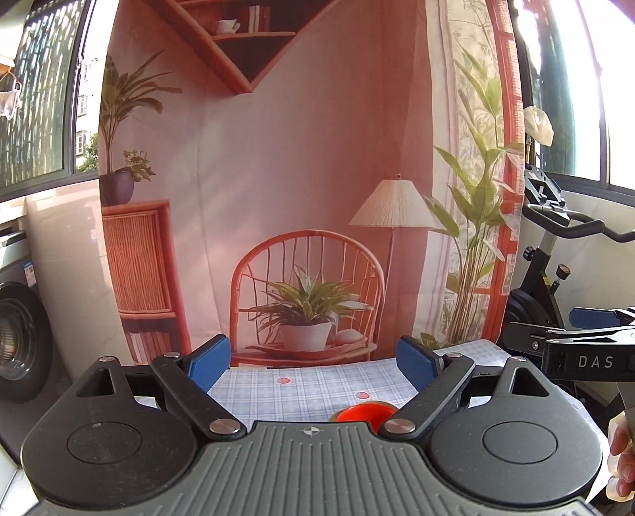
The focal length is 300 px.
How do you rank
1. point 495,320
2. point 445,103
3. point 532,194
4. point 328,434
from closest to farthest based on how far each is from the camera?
point 328,434 → point 445,103 → point 532,194 → point 495,320

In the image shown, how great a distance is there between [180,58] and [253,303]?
0.652m

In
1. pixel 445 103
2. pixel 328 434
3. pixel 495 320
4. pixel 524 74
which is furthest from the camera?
pixel 524 74

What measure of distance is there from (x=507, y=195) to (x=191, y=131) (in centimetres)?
91.6

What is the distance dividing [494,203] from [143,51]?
1068 millimetres

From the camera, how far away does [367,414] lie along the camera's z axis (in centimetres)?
50.2

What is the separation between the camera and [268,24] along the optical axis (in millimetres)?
525

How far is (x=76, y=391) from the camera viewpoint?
62 mm

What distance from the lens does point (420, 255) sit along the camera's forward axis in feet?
2.561

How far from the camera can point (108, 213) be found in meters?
0.610

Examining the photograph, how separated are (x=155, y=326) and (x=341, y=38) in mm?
888

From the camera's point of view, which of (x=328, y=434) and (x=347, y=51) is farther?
(x=347, y=51)

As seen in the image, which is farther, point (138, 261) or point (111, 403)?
point (138, 261)

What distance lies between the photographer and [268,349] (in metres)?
0.798

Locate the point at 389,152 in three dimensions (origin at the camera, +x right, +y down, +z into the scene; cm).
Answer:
(19.3, -28.6, 67.4)

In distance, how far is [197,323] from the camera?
74.0 cm

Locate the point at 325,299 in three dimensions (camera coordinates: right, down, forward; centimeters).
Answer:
(3.6, 8.0, 77.5)

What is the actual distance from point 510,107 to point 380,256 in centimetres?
66.1

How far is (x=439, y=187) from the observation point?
2.372ft

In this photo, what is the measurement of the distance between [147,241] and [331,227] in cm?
45.8

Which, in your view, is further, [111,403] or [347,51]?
[347,51]

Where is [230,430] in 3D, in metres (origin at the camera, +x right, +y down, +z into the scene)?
(-0.018, 0.036, 0.057)

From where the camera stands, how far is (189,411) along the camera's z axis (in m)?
0.064
